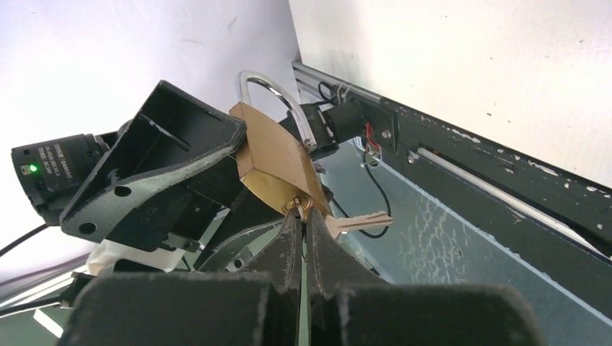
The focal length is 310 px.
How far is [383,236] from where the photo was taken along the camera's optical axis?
2.243 ft

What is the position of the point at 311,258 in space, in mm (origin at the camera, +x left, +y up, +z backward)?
(-1, -23, -83)

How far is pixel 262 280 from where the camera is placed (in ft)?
0.112

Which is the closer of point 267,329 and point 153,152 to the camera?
point 267,329

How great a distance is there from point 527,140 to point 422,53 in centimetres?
15.0

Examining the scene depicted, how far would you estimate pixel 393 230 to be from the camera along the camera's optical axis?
0.620 meters

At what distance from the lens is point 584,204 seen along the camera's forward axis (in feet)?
0.836

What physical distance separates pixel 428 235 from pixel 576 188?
10.48 inches

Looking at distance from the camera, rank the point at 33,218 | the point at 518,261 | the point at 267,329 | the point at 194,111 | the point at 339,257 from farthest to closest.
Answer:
the point at 33,218
the point at 518,261
the point at 194,111
the point at 339,257
the point at 267,329

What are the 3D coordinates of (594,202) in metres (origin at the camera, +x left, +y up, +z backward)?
(-0.233, -0.024, -0.247)

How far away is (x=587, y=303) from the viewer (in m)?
0.291

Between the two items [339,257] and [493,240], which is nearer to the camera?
[339,257]

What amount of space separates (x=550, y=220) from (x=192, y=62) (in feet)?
2.260

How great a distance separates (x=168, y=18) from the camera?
633 mm

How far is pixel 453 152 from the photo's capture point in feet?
1.235

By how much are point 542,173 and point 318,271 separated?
0.296 meters

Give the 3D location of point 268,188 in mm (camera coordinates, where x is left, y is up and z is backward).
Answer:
(16, -7, -138)

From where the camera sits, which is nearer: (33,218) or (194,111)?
(194,111)

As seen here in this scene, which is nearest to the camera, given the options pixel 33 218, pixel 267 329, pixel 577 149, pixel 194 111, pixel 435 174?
pixel 267 329

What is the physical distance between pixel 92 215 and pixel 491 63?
0.332 meters

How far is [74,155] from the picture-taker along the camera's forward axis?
9.57 inches

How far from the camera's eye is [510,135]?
295 mm

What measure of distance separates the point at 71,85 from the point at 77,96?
0.072 feet
